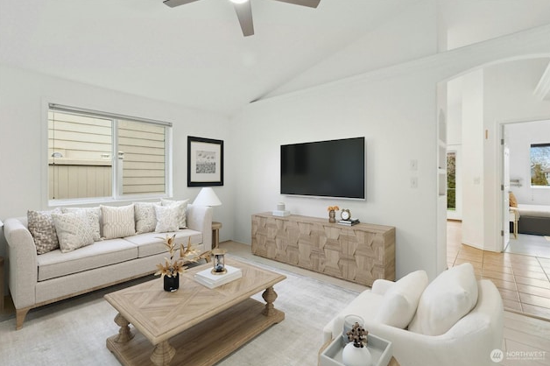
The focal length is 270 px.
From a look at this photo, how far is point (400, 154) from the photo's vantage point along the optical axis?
3278mm

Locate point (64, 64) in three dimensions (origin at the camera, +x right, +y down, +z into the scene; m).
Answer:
(-2.35, -1.33, 3.00)

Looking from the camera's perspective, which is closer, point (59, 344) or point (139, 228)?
point (59, 344)

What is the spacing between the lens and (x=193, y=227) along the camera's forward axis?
3.91m

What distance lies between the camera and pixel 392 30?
3423 mm

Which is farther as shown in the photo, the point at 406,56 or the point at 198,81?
the point at 198,81

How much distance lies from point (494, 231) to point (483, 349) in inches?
172

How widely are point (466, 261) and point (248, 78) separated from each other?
427 cm

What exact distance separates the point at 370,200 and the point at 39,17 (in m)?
3.95

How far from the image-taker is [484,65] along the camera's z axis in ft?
9.04

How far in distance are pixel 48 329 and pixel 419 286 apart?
9.47 feet

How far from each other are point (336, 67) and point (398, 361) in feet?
12.0

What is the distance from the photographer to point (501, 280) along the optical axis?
10.6 feet

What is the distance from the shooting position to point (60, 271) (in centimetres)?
251

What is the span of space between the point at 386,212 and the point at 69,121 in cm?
425

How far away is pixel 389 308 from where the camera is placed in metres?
1.36

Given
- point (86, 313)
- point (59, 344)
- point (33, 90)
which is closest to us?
point (59, 344)

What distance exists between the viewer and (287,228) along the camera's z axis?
3859mm

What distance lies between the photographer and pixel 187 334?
6.77 ft

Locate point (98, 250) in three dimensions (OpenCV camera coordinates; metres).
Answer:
(-1.84, 0.71, 2.79)

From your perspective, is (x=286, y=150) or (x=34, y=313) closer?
(x=34, y=313)

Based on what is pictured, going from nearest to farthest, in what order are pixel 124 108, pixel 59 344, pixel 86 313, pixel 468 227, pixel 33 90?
pixel 59 344
pixel 86 313
pixel 33 90
pixel 124 108
pixel 468 227

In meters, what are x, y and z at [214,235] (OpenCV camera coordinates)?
(-1.04, 0.90, 4.56)
